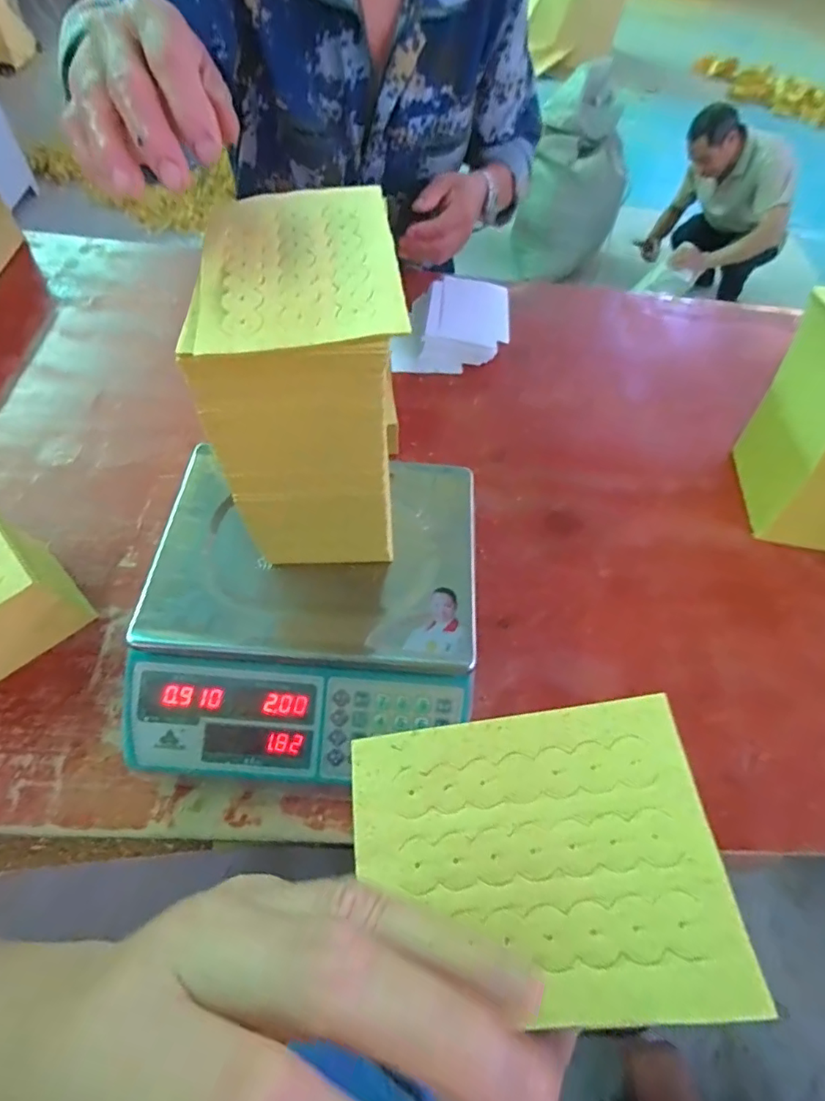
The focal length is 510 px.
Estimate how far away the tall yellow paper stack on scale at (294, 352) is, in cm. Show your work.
Edge pixels: (289, 192), (298, 565)
True size ~ 30.2 cm
Size in pixels = sqrt((298 - 289)**2 + (565 - 192)**2) = 373 px
Distance from the camera = focal length * true size / size in pixels = 510 * 30.2 / 373 = 41.3 cm
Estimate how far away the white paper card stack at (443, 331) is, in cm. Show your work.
Edge pixels: (392, 341), (509, 341)
True size ~ 18.7 cm
Size in pixels = 509 - 392 = 117 px
Distance from the camera = focal length * true size / size in pixels = 510 * 18.7 / 117 = 81.5 cm
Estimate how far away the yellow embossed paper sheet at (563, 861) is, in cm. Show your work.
Edge pixels: (354, 869), (726, 869)
True size ~ 16.9 cm
Size in pixels = 726 - 354 = 372 px
Distance from the camera = focal length * true size / size in pixels = 510 * 16.9 / 372 = 23.2 cm
